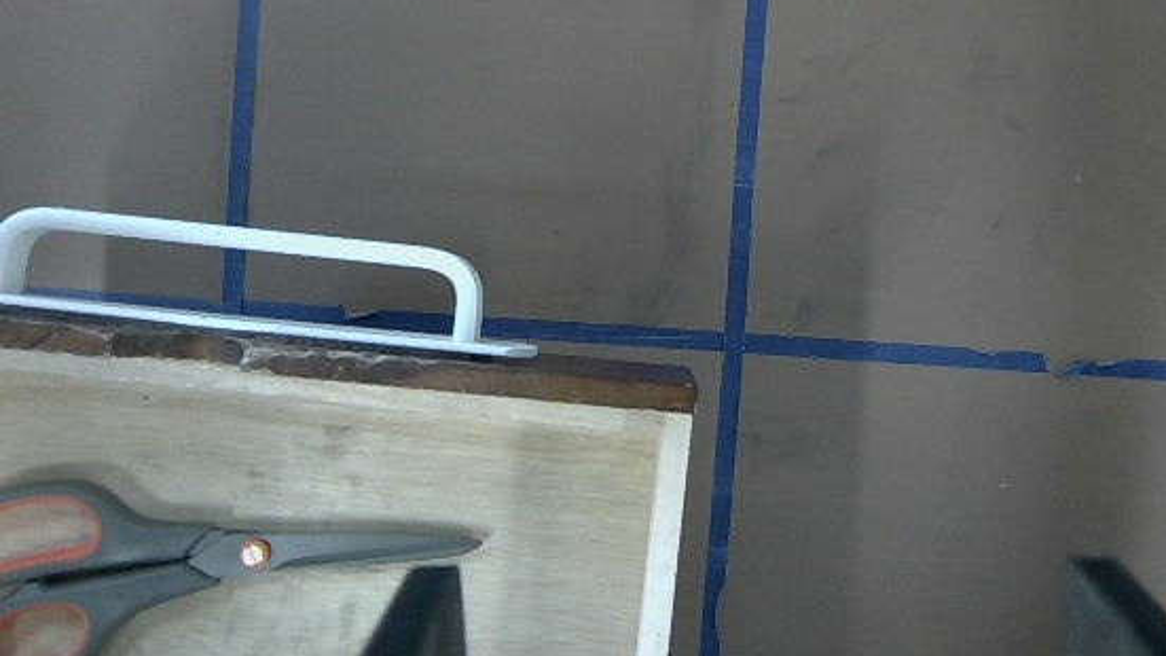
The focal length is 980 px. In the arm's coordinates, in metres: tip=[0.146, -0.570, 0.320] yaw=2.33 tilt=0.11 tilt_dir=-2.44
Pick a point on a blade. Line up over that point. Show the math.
Blade: at (227, 553)
Where the gripper would land: (705, 347)
Error right in the image ≈ -0.177 m
Error up in the image ≈ -0.056 m
Image right, in the arm's axes = (cos(yaw), sin(yaw)) = (cos(2.33), sin(2.33)) = (-0.688, 0.725)
Image up, in the arm's axes = (-sin(yaw), cos(yaw)) = (-0.725, -0.688)
Move = error right * image right + error up * image up = -0.177 * (-0.688, 0.725) + (-0.056) * (-0.725, -0.688) = (0.162, -0.090) m
Target = tip + move = (0.146, -0.570) + (0.162, -0.090) = (0.308, -0.660) m
Length of the move = sqrt(0.162^2 + (-0.090)^2) = 0.185 m
Lined up to begin with (within 0.02 m)? 0.185 >= 0.02, so no
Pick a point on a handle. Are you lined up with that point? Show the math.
Handle: at (26, 225)
Where the gripper would land: (705, 347)
Error right in the image ≈ -0.232 m
Error up in the image ≈ 0.064 m
Image right, in the arm's axes = (cos(yaw), sin(yaw)) = (cos(2.33), sin(2.33)) = (-0.688, 0.725)
Image up, in the arm's axes = (-sin(yaw), cos(yaw)) = (-0.725, -0.688)
Move = error right * image right + error up * image up = -0.232 * (-0.688, 0.725) + 0.064 * (-0.725, -0.688) = (0.113, -0.212) m
Target = tip + move = (0.146, -0.570) + (0.113, -0.212) = (0.259, -0.782) m
Length of the move = sqrt(0.113^2 + (-0.212)^2) = 0.240 m
Lined up (within 0.02 m)? 0.240 >= 0.02, so no
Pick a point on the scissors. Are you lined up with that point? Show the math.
Scissors: at (92, 563)
Where the gripper would land: (705, 347)
Error right in the image ≈ -0.225 m
Error up in the image ≈ -0.058 m
Image right, in the arm's axes = (cos(yaw), sin(yaw)) = (cos(2.33), sin(2.33)) = (-0.688, 0.725)
Image up, in the arm's axes = (-sin(yaw), cos(yaw)) = (-0.725, -0.688)
Move = error right * image right + error up * image up = -0.225 * (-0.688, 0.725) + (-0.058) * (-0.725, -0.688) = (0.197, -0.123) m
Target = tip + move = (0.146, -0.570) + (0.197, -0.123) = (0.343, -0.693) m
Length of the move = sqrt(0.197^2 + (-0.123)^2) = 0.232 m
Lined up (within 0.02 m)? 0.232 >= 0.02, so no
